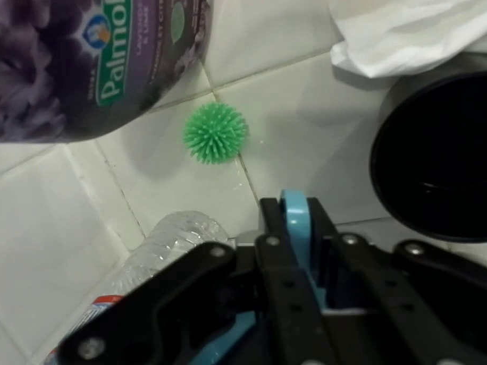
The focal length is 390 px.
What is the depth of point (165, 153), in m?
0.288
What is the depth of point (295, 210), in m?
0.153
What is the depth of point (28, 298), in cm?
26.8
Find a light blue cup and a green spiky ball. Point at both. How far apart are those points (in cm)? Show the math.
Light blue cup: at (297, 219), depth: about 15.0 cm
Green spiky ball: at (215, 132), depth: about 23.4 cm
Offset in the image plane: about 5.4 cm
Depth offset = 23.4 - 15.0 = 8.4 cm
Total distance = sqrt(offset in the image plane^2 + depth offset^2) = sqrt(5.4^2 + 8.4^2) = 10.0 cm
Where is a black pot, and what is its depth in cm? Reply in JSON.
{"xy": [468, 157], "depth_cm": 20.3}
